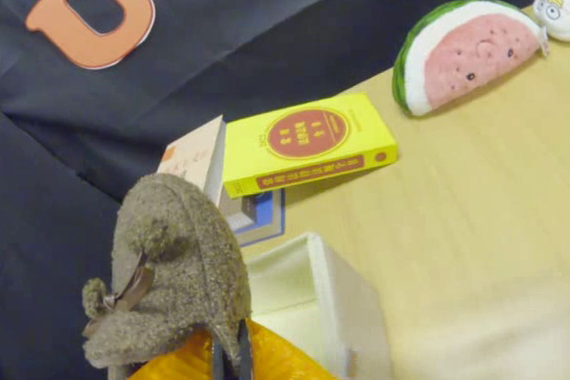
pixel of the watermelon toy = (466,52)
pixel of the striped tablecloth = No striped tablecloth visible.
desk pixel = (507,262)
